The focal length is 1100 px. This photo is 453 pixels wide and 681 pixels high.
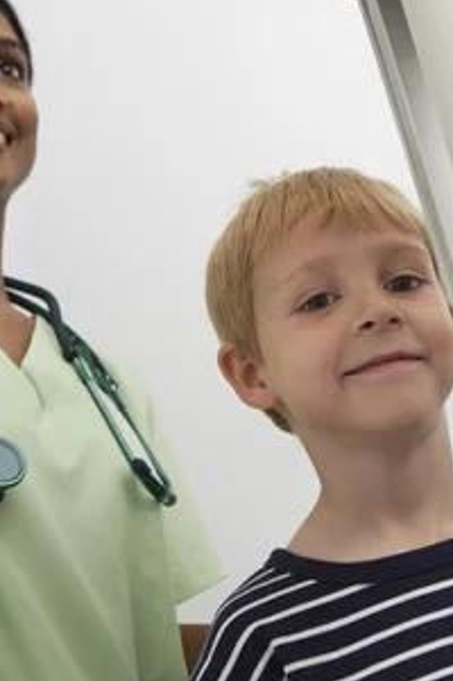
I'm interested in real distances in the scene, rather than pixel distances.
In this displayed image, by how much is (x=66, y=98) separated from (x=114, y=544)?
1.54ft

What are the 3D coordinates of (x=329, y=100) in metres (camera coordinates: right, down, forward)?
(0.09, -0.22, 0.98)

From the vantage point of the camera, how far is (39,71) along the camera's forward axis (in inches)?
39.8

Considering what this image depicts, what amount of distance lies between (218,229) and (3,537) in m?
0.40

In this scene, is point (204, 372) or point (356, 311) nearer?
point (356, 311)

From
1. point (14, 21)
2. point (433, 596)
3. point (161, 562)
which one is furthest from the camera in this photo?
point (14, 21)

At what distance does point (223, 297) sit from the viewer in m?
0.70

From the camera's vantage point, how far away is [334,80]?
991 mm

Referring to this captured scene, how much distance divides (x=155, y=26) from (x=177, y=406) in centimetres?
36

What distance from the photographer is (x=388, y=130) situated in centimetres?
97

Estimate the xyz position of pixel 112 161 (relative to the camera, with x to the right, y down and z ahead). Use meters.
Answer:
(-0.10, -0.16, 0.98)

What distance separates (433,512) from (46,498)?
23 cm

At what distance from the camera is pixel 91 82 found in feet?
3.30

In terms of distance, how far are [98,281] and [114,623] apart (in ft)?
1.18

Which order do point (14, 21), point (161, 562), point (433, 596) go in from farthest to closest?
point (14, 21) → point (161, 562) → point (433, 596)

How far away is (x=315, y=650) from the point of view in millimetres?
575

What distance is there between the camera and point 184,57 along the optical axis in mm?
1007

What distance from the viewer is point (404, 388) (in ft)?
1.95

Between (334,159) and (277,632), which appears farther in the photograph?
(334,159)

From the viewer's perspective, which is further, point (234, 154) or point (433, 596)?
point (234, 154)

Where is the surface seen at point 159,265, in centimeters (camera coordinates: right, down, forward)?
(-6, -6, 95)

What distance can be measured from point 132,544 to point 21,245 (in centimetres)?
34

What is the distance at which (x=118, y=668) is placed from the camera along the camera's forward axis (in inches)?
26.0
